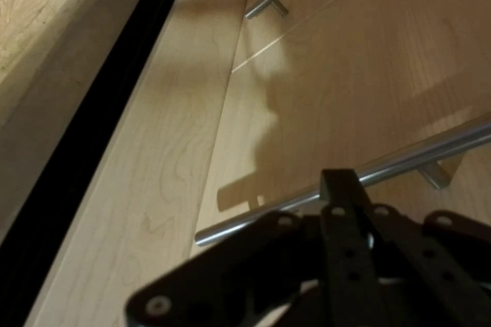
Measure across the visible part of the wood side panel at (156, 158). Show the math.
Real size ≈ 9.1 cm
Edge pixels: (112, 139), (205, 181)
Size in pixels = √((205 − 112)² + (181 − 139)²) = 102 px
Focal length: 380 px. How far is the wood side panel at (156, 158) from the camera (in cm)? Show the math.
Depth = focal length × real size ÷ size in pixels = 380 × 9.1 ÷ 102 = 33.9 cm
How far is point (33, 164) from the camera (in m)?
0.308
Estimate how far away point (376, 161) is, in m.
0.189
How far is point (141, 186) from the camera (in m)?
0.313
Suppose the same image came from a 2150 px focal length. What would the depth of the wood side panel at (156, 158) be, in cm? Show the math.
Depth = focal length × real size ÷ size in pixels = 2150 × 9.1 ÷ 102 = 191.8 cm
